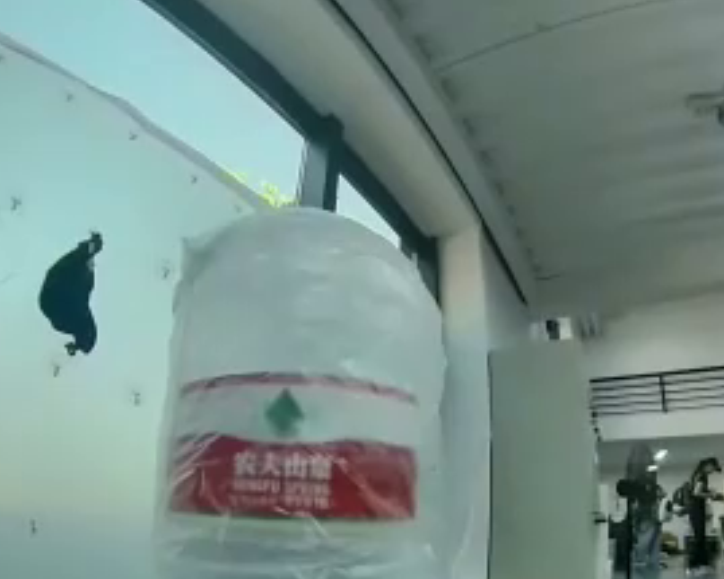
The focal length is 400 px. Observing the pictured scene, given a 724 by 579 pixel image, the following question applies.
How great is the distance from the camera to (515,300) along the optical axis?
112.90 inches

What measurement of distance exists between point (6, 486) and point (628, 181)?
299.9 cm

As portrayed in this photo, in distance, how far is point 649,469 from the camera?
2894 mm

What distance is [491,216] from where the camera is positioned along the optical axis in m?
2.448

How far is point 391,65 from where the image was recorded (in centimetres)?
171.5

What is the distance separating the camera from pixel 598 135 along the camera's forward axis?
206.9 cm

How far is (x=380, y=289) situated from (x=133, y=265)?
0.817m

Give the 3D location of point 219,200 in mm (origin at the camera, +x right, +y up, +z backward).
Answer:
(-428, 285, -1252)

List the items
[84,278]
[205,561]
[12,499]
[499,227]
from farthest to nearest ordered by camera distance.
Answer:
1. [499,227]
2. [84,278]
3. [12,499]
4. [205,561]

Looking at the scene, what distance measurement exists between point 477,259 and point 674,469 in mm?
7161

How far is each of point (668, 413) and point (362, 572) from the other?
8454 mm

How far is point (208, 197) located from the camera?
48.05 inches

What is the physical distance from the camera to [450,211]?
2.289 meters

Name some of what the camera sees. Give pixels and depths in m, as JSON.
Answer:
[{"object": "bottle", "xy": [294, 443], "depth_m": 0.256}]

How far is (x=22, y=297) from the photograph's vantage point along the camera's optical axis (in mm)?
702

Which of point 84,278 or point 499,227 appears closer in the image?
point 84,278

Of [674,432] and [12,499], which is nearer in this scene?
[12,499]

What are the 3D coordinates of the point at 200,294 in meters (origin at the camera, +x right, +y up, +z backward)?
(-0.133, 0.000, -0.330)
